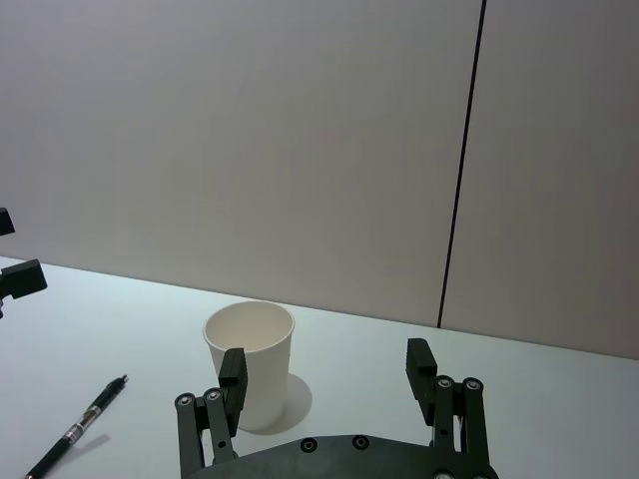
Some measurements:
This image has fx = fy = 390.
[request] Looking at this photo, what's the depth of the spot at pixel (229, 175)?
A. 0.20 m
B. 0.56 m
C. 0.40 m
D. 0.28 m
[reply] B. 0.56 m
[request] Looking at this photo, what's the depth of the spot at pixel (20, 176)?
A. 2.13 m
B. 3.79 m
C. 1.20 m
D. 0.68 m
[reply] D. 0.68 m
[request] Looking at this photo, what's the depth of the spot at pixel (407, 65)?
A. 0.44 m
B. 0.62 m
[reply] A. 0.44 m
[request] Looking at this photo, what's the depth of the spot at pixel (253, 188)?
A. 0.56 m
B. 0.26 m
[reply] A. 0.56 m
